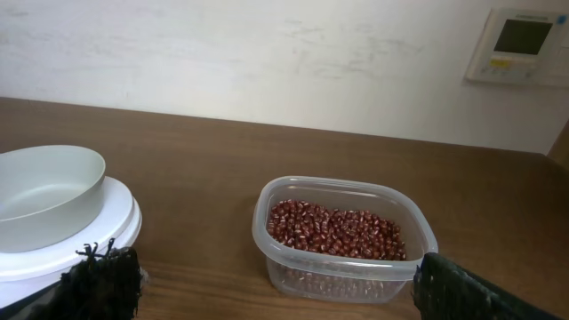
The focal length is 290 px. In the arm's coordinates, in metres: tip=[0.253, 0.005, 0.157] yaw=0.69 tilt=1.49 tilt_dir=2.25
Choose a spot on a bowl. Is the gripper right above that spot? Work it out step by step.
Bowl: at (52, 174)
Going straight down, the gripper lands: below the picture
Error right in the picture ≈ -0.241 m
Error up in the picture ≈ 0.194 m
Picture right, in the arm's axes = (cos(yaw), sin(yaw)) = (cos(0.69), sin(0.69)) = (0.771, 0.637)
Picture up, in the arm's axes = (-sin(yaw), cos(yaw)) = (-0.637, 0.771)
Move = error right · picture right + error up · picture up = -0.241 · (0.771, 0.637) + 0.194 · (-0.637, 0.771) = (-0.309, -0.004) m
New position = tip + move = (0.253, 0.005) + (-0.309, -0.004) = (-0.056, 0.001) m
Distance to move = √((-0.309)² + (-0.004)²) = 0.309 m
Lined up (within 0.02 m)? 0.309 ≥ 0.02, so no
